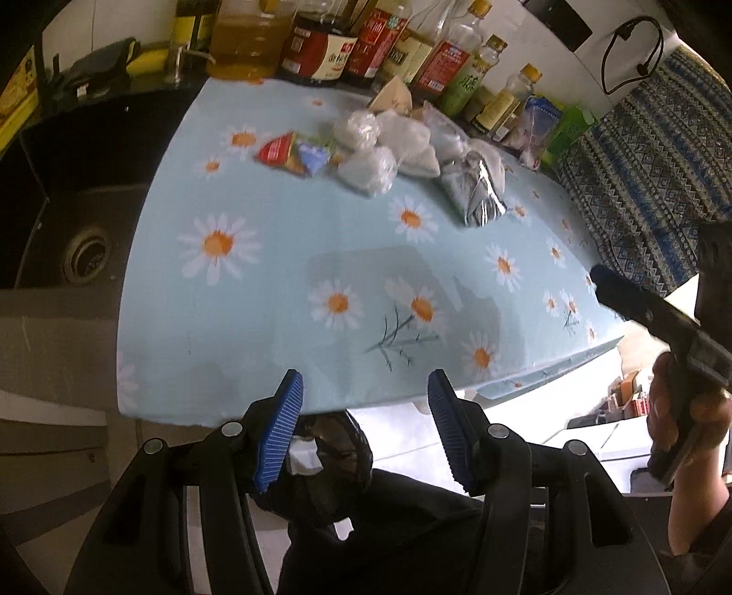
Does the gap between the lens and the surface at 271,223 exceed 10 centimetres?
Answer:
Yes
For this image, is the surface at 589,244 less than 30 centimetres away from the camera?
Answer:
No
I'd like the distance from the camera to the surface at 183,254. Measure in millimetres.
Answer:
174 millimetres
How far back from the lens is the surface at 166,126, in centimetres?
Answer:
27.2 centimetres
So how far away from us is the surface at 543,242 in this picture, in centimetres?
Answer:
39.2 centimetres
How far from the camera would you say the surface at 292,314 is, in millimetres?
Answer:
193 millimetres
